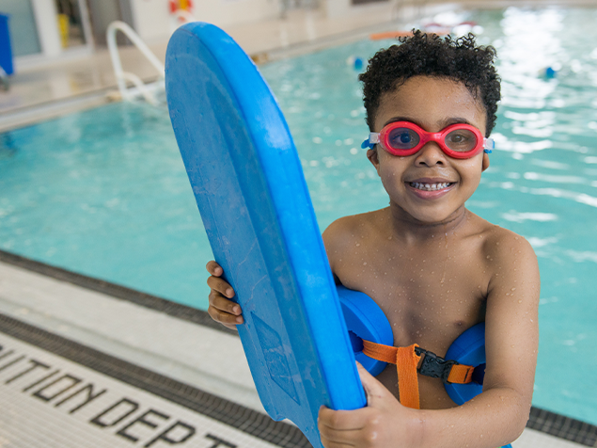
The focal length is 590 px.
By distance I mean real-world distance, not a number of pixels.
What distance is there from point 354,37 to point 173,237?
9.03m

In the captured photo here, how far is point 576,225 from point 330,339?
160 inches

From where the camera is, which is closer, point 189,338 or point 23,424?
point 23,424

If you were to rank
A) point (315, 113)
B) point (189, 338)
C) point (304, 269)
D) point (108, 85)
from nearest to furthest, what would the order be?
point (304, 269) < point (189, 338) < point (315, 113) < point (108, 85)

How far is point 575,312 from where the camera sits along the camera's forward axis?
340 centimetres

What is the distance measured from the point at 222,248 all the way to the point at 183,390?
154cm

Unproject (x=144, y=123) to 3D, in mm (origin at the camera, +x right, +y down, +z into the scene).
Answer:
(-1875, -1224, 7383)

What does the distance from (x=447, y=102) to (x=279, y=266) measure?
479 millimetres

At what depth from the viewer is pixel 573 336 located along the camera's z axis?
3.20 metres

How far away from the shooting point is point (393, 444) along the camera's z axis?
0.82m

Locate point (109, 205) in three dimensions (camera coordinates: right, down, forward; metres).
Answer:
(-1.63, -0.16, 5.26)

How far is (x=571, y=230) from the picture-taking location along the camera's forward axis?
4.27 meters

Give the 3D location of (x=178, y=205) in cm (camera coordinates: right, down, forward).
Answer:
(-103, -16, 517)

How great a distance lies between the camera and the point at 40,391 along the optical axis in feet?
8.23

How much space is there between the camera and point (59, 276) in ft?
11.8

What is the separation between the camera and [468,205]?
190 inches

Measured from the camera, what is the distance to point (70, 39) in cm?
1232

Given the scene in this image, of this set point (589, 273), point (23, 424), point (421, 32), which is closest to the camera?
point (421, 32)

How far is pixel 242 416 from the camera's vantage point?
7.51 ft

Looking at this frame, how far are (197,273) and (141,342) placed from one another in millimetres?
1346

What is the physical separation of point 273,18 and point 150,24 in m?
4.07
